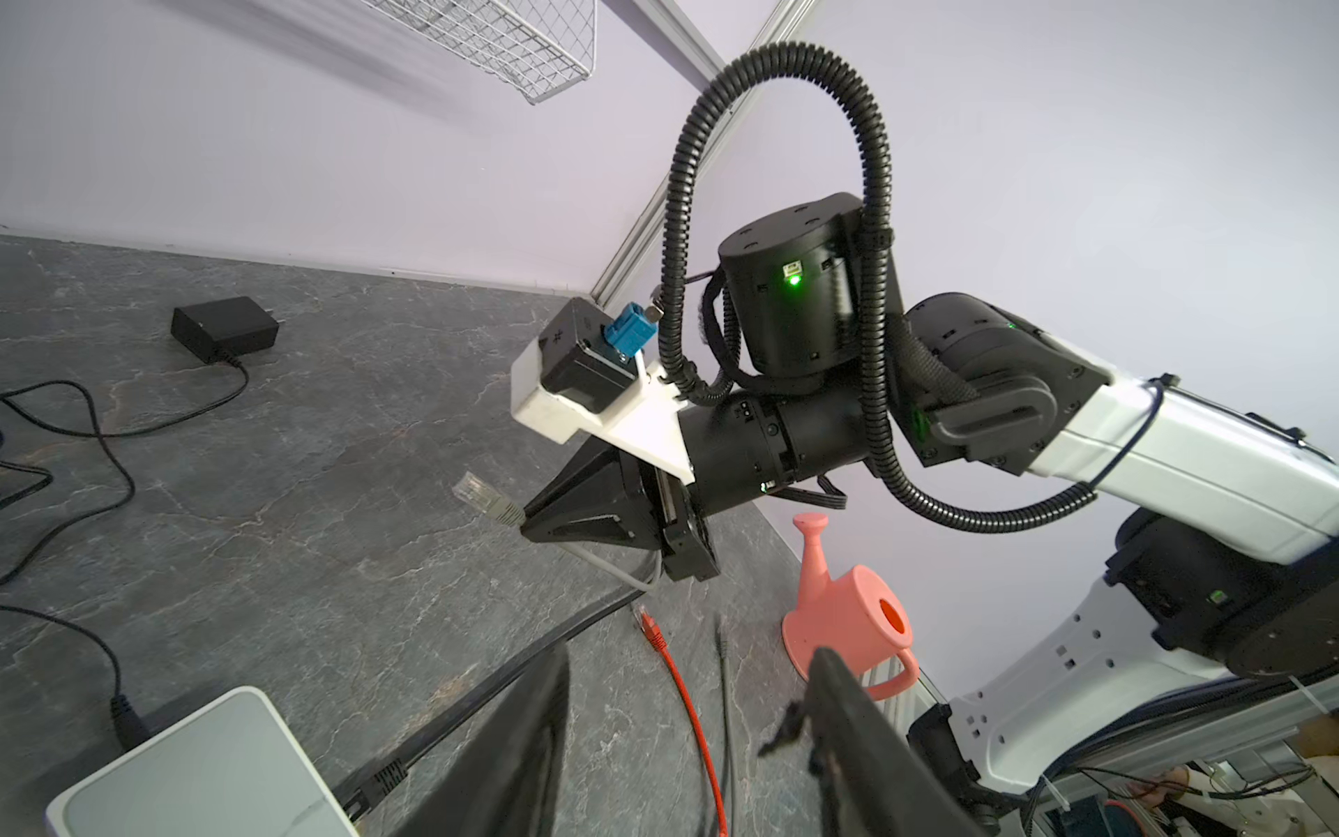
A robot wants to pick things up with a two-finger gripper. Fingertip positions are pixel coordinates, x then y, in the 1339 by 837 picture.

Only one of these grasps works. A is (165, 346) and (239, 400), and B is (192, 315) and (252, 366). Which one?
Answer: B

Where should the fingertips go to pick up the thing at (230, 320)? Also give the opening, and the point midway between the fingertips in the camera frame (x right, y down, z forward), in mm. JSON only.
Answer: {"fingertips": [[169, 312], [238, 374]], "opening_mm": 65, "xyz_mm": [-357, -48, 354]}

